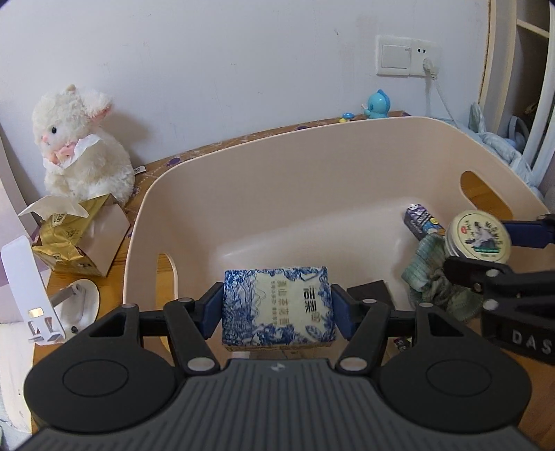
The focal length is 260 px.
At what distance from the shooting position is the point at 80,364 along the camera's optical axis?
1.88 inches

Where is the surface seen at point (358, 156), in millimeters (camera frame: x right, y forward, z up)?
(80, 243, 69)

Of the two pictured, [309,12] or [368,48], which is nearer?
[309,12]

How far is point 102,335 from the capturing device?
0.234 feet

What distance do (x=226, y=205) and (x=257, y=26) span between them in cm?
32.7

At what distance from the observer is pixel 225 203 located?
24.1 centimetres

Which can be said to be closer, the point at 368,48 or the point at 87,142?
the point at 87,142

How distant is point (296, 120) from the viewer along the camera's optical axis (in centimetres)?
48.5

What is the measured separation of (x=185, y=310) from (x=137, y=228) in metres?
0.090

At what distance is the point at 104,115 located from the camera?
1.002 feet

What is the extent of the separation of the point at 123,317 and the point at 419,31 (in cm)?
65.1

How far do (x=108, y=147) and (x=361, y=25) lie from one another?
1.627 feet

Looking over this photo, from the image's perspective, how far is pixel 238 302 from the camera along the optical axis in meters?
0.136

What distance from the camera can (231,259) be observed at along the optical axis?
27.6 centimetres

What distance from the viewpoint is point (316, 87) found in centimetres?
44.6

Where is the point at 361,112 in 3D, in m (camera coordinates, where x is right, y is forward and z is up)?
(0.178, 0.500, 0.242)

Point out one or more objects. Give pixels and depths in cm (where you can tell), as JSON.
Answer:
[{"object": "green cloth", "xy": [431, 274], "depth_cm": 18.9}, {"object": "gold tissue pack", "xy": [69, 232], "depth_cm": 24.4}, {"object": "white plush lamb", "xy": [83, 145], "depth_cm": 28.6}, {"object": "small dark carton", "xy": [422, 222], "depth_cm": 25.3}, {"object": "beige plastic basket", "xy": [312, 152], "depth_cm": 23.0}, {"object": "white stand", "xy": [24, 278]}]
